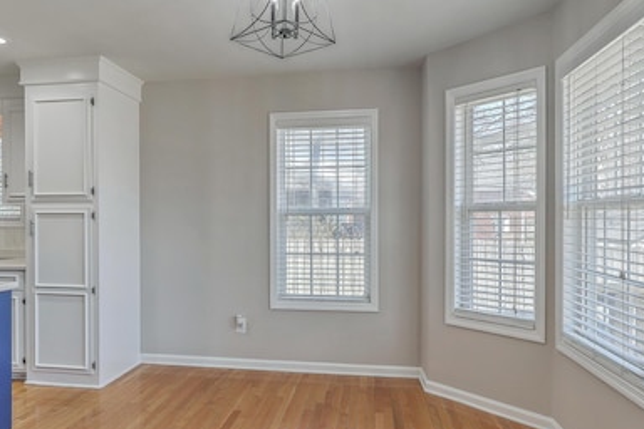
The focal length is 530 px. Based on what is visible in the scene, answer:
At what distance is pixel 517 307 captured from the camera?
347 centimetres

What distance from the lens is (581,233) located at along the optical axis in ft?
9.60

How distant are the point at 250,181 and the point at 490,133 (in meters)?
1.96

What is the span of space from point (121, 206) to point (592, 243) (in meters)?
3.38

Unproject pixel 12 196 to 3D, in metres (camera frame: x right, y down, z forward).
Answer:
(-2.65, -0.15, 4.29)

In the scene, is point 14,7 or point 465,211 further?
point 465,211

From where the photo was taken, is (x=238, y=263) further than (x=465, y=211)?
Yes

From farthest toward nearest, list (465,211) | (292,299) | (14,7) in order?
(292,299) > (465,211) > (14,7)

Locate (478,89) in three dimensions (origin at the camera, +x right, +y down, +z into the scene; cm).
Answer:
(105, -84, 367)

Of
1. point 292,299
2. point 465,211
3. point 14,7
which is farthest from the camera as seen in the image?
point 292,299

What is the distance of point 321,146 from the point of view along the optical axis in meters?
4.46

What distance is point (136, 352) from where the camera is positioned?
14.9 ft

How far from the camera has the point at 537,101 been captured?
3332 mm

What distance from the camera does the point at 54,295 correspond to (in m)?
3.96

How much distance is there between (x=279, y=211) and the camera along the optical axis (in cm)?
448

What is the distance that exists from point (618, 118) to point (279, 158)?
8.59 feet

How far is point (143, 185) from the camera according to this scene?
4609 mm

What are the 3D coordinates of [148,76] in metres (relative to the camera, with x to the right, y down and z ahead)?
(-1.50, -1.18, 4.42)

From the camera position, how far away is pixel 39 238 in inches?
156

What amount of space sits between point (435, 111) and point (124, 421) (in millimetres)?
3064

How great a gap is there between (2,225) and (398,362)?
3747 millimetres

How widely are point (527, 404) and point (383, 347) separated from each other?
126cm

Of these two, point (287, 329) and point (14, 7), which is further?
point (287, 329)
